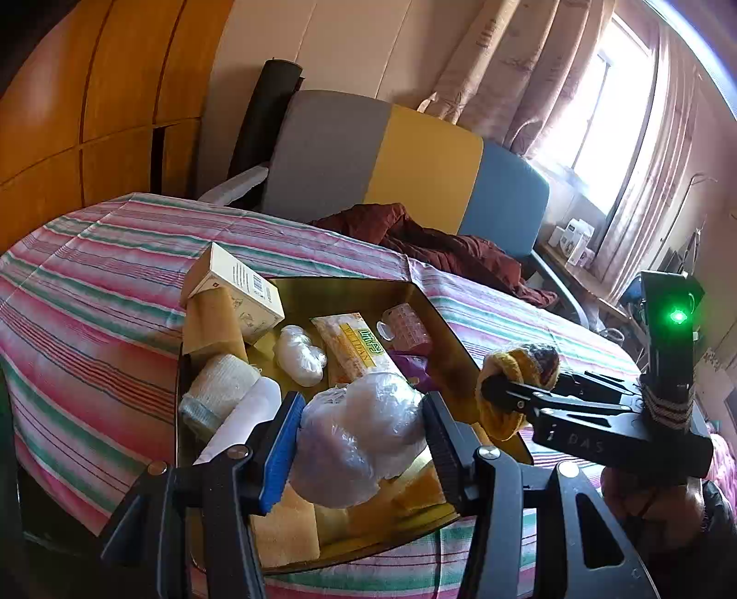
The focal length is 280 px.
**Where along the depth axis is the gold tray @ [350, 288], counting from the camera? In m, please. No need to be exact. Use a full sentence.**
The gold tray @ [350, 288] lies at roughly 0.35 meters from the camera.

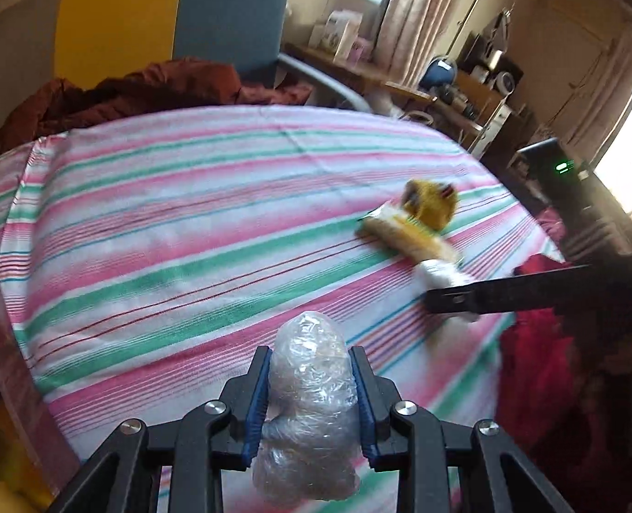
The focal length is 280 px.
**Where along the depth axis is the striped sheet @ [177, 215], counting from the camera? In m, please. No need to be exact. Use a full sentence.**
The striped sheet @ [177, 215] lies at roughly 0.21 meters from the camera.

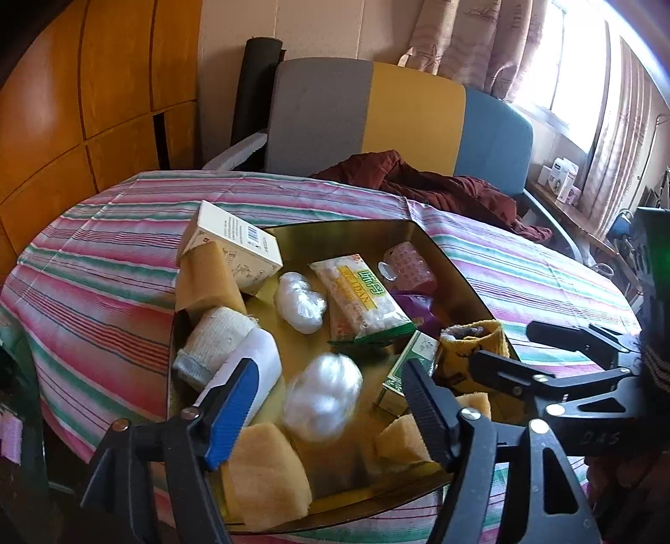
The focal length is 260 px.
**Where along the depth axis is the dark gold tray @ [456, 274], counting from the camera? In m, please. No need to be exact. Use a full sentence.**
The dark gold tray @ [456, 274] lies at roughly 0.25 meters from the camera.

